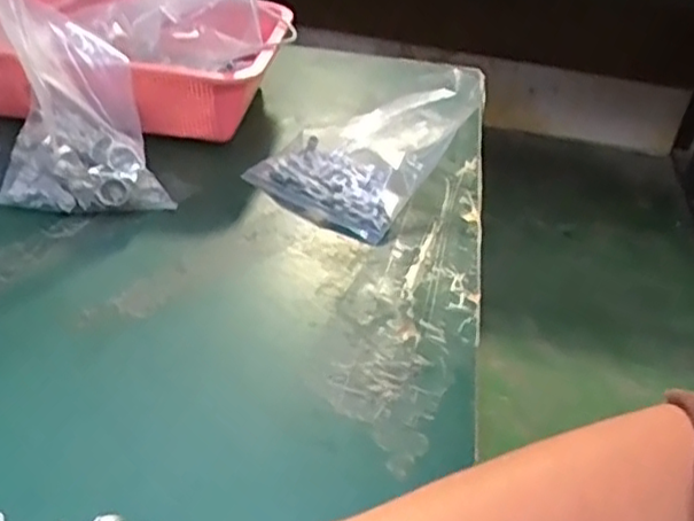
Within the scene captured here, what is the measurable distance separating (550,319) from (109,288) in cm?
140.0

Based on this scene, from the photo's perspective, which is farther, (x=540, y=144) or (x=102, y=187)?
(x=540, y=144)

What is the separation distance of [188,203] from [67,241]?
0.10 meters

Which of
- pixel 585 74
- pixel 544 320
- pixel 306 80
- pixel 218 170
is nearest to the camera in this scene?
pixel 218 170

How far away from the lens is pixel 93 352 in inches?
17.46

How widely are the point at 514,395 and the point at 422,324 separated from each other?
1055mm

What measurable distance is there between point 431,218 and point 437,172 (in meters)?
0.08

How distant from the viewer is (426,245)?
0.56 meters

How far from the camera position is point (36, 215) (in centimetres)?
55.7

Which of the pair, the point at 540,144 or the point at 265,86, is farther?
the point at 540,144

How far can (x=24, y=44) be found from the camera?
529 mm

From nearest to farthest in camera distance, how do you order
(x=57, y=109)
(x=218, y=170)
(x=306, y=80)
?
1. (x=57, y=109)
2. (x=218, y=170)
3. (x=306, y=80)

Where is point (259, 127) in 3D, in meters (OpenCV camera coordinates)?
(-0.083, -0.126, 0.694)

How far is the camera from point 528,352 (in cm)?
154.6

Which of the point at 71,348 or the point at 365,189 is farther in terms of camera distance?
the point at 365,189

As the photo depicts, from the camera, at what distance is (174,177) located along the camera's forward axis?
0.61 meters

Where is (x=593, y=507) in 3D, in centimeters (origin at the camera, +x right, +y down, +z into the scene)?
(9.2, 9.2, 27.1)

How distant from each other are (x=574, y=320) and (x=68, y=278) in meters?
1.44

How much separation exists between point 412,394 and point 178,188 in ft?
0.90

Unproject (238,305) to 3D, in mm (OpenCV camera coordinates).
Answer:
(-73, 30, 486)

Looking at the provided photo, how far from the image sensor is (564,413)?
144.0 centimetres

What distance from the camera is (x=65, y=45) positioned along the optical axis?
1.869 ft

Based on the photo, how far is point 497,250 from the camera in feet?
5.73
